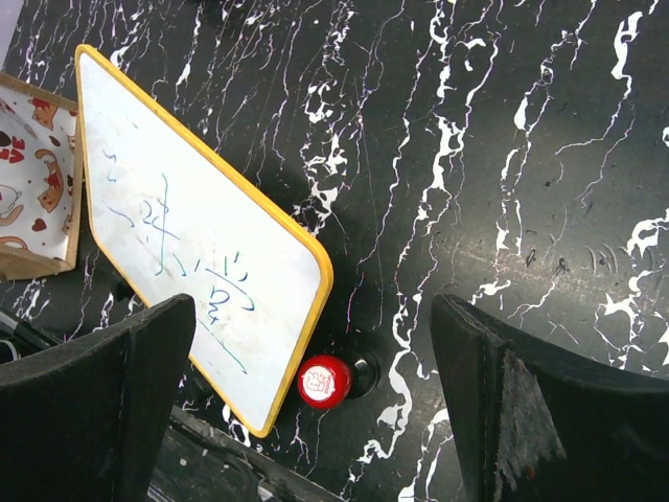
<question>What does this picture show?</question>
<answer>It shows two dark gripper fingers over a black, white-veined surface holding a yellow-rimmed white board with blue scribbles, a round red object and part of a patterned box.</answer>
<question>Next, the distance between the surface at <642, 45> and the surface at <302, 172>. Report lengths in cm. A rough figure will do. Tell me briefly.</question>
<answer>Best guess: 28 cm.</answer>
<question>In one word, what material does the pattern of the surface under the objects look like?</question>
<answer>Marble</answer>
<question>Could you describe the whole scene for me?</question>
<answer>A white board with a yellow rim and blue handwritten marks lies at an angle on a black surface with white marble-like veins. Beside it is a round red object with a white top, and at the left edge is an open box with a printed pattern of cartoon animals and hearts. Two dark gripper fingers reach in from the bottom of the view.</answer>
